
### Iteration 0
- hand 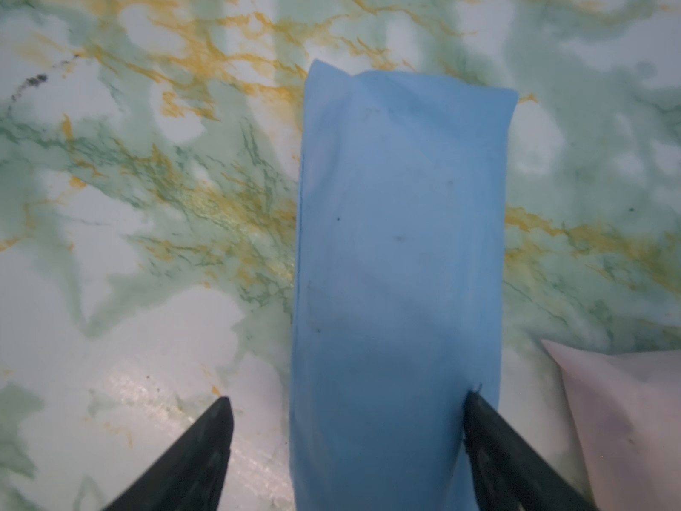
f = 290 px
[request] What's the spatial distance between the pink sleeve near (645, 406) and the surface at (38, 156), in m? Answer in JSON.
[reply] {"result_m": 0.244}
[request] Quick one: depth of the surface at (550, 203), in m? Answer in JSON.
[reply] {"result_m": 0.130}

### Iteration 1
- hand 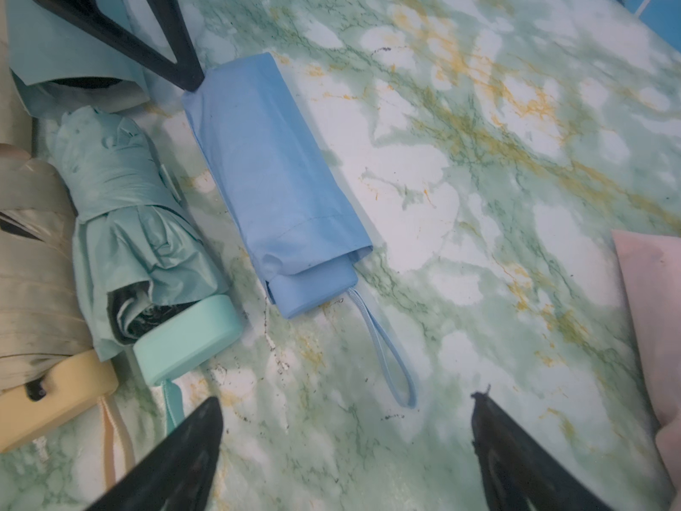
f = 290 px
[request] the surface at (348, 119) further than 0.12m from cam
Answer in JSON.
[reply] {"result": true}
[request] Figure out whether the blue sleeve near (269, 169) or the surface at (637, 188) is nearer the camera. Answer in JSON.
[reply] {"result": "blue sleeve near (269, 169)"}
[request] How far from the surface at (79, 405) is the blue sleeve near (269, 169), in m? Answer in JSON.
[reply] {"result_m": 0.156}

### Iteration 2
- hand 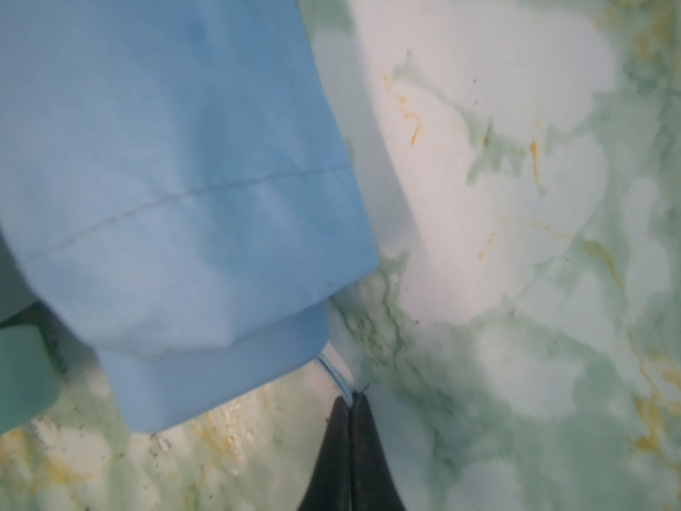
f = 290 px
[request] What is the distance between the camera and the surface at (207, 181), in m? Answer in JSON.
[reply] {"result_m": 0.054}
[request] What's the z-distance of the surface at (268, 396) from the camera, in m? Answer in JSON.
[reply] {"result_m": 0.099}
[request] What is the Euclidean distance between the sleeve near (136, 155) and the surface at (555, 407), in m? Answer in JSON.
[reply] {"result_m": 0.141}
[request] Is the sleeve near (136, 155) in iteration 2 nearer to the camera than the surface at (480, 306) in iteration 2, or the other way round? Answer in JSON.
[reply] {"result": "sleeve near (136, 155) in iteration 2"}

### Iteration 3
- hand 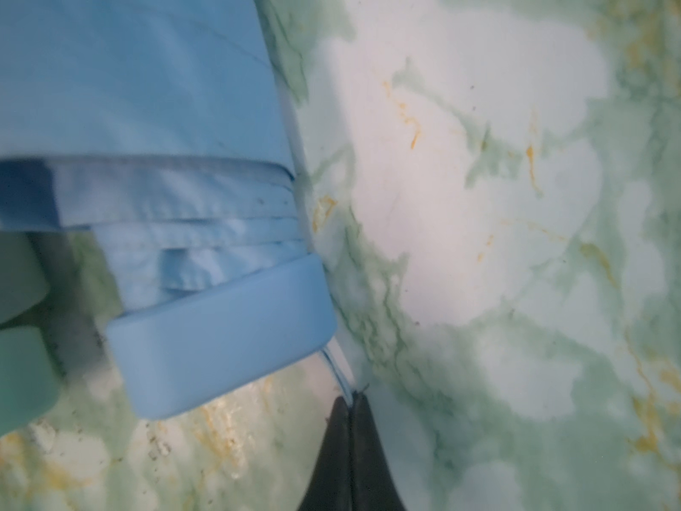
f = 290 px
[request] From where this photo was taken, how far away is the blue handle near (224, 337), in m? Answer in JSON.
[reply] {"result_m": 0.065}

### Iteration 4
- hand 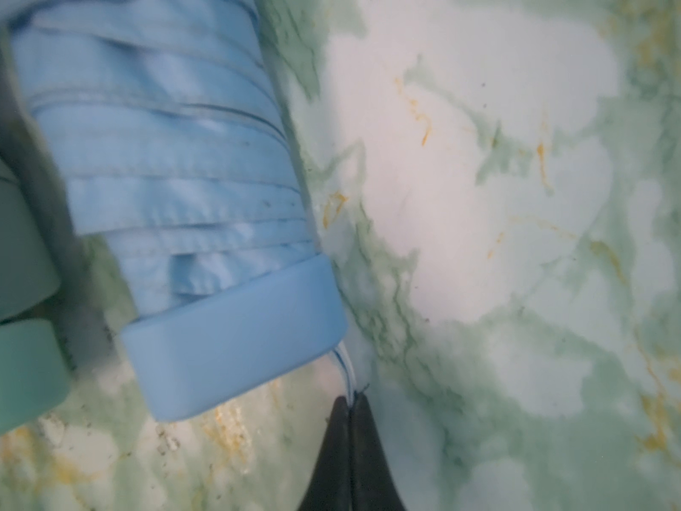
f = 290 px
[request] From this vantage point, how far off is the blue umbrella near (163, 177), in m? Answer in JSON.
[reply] {"result_m": 0.060}

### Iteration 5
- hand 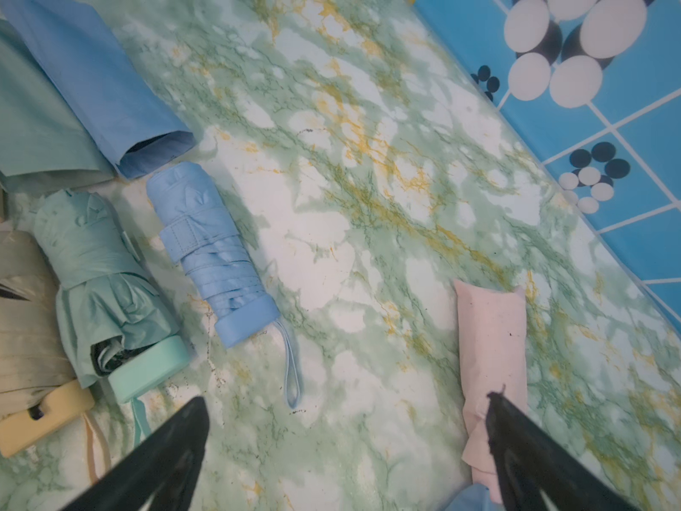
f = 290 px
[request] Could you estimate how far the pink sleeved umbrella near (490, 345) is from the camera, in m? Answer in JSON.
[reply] {"result_m": 0.278}
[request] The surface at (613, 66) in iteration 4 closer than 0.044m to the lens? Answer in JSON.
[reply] {"result": false}
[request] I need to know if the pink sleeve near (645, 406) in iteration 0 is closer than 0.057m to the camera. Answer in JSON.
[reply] {"result": false}
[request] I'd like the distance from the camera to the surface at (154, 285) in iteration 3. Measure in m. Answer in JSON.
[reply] {"result_m": 0.062}
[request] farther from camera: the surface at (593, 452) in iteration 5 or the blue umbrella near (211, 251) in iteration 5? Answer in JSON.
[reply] {"result": "surface at (593, 452) in iteration 5"}
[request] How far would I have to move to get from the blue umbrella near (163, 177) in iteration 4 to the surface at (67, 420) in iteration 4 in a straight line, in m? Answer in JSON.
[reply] {"result_m": 0.094}
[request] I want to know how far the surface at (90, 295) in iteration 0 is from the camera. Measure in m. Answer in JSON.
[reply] {"result_m": 0.117}
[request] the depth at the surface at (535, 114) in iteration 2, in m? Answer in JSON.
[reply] {"result_m": 0.095}
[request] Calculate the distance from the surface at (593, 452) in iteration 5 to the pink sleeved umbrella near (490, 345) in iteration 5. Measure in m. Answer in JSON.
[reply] {"result_m": 0.184}
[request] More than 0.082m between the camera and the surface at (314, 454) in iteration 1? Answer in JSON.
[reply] {"result": true}
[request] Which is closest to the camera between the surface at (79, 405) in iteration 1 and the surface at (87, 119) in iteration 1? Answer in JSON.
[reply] {"result": "surface at (79, 405) in iteration 1"}
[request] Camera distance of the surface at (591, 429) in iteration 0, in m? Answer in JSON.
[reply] {"result_m": 0.120}
